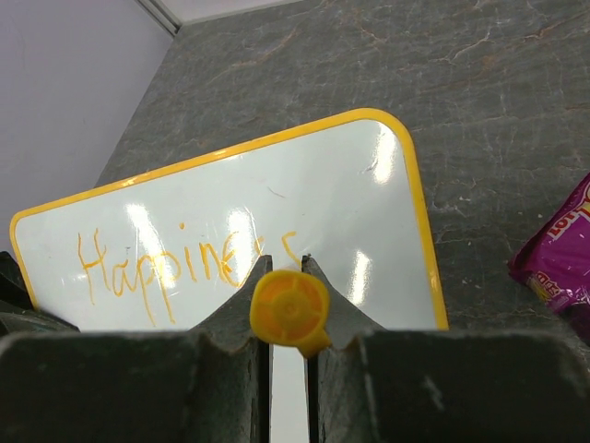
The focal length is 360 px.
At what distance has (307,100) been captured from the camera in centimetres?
46.5

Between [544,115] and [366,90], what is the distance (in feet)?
0.602

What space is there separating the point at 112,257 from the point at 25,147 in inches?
21.00

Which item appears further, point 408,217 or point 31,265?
point 31,265

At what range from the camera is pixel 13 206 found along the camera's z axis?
652mm

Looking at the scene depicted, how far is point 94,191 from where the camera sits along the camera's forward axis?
0.880 ft

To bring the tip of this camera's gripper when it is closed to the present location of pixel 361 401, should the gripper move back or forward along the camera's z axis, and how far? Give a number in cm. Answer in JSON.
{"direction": "back", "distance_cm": 10.6}

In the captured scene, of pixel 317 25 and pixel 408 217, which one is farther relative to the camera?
pixel 317 25

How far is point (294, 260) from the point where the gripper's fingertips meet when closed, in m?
0.066

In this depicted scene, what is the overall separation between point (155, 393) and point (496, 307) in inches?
11.69

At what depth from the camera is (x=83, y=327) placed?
12.18 inches

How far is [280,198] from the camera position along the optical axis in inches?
8.26

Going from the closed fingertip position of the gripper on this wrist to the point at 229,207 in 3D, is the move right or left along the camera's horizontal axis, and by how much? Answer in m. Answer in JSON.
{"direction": "left", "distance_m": 0.038}

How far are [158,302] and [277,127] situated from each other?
289 millimetres

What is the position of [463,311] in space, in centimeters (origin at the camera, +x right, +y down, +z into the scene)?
(13.4, 7.1, 28.3)

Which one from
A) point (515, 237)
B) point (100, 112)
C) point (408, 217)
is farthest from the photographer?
point (100, 112)

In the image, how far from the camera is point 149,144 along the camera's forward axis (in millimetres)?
632

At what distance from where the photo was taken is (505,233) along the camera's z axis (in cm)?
28.8

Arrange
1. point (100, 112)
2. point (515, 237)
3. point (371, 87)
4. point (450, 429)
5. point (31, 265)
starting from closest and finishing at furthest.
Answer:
point (450, 429) < point (515, 237) < point (31, 265) < point (371, 87) < point (100, 112)

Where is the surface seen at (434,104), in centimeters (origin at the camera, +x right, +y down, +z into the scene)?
(14.4, -12.0, 36.6)

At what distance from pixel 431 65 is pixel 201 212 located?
30.5cm

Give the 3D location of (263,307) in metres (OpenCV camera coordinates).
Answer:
(-0.007, 0.019, 0.080)

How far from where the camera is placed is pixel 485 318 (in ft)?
0.896

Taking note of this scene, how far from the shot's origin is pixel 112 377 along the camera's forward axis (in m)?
0.032

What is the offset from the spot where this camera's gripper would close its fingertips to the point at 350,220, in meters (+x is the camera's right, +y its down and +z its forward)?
(0.033, -0.019, 0.046)

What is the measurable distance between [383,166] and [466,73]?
0.822 feet

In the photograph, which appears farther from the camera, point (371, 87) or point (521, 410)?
point (371, 87)
